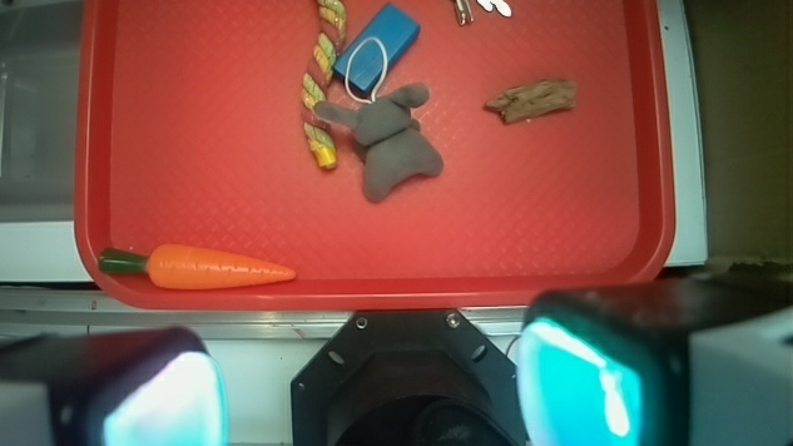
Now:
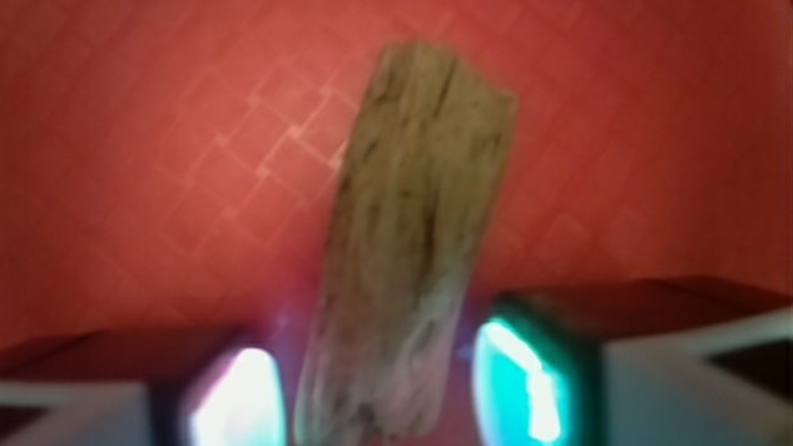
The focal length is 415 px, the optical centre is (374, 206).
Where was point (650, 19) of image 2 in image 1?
[577, 49]
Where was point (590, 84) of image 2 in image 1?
[559, 63]
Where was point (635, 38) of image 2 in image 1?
[572, 53]
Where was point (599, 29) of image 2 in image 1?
[563, 50]
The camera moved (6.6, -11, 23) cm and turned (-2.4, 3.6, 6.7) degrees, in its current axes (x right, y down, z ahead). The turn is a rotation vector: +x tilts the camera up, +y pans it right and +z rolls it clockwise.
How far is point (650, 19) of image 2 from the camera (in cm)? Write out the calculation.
In image 1: (577, 49)
Lens distortion: too large to triangulate
Estimated depth ≈ 7.2 cm
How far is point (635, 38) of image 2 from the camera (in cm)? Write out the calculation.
In image 1: (572, 53)
Lens distortion: too large to triangulate
Estimated depth ≈ 7.1 cm
